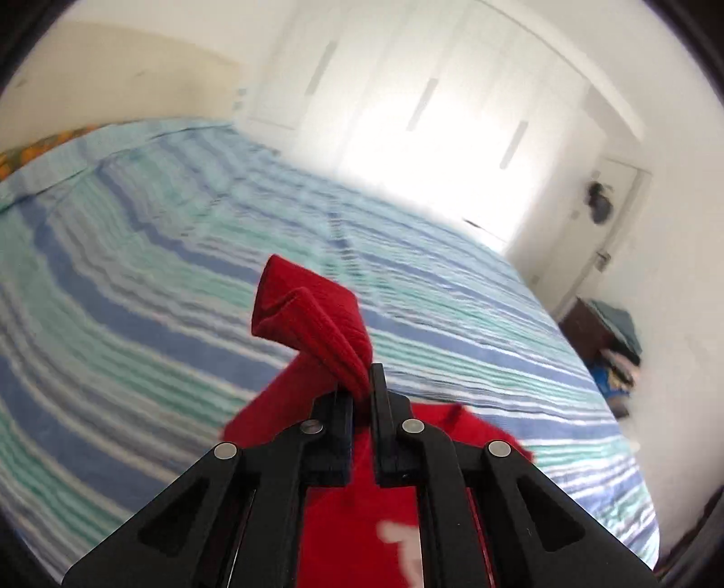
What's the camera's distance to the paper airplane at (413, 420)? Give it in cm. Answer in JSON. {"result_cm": null}
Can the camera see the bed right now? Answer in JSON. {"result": true}
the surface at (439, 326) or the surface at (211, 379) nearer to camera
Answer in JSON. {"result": "surface at (211, 379)"}
